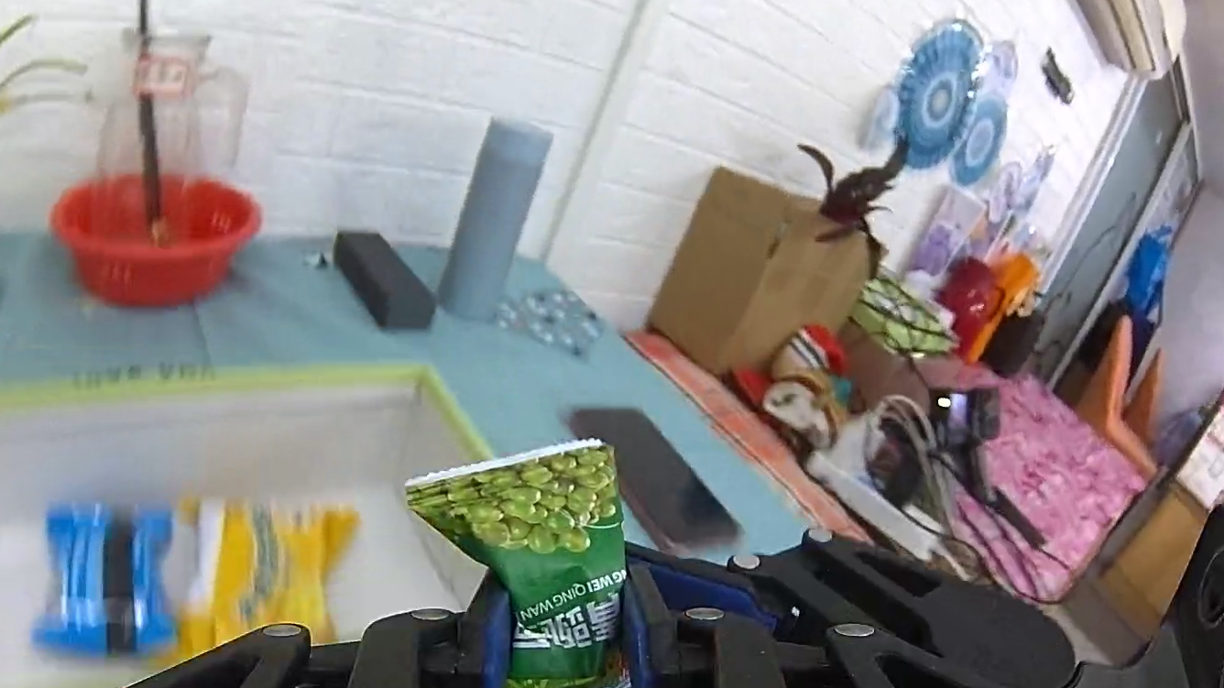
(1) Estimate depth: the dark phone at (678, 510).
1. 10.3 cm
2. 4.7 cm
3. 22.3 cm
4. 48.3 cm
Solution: 4.
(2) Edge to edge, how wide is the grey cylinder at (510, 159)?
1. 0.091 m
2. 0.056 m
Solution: 2.
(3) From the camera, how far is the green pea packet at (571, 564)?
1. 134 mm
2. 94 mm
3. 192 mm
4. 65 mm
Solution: 1.
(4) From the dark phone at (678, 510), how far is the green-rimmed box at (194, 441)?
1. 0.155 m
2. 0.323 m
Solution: 2.
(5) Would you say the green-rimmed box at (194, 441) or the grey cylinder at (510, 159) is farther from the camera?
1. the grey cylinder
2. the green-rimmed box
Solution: 1.
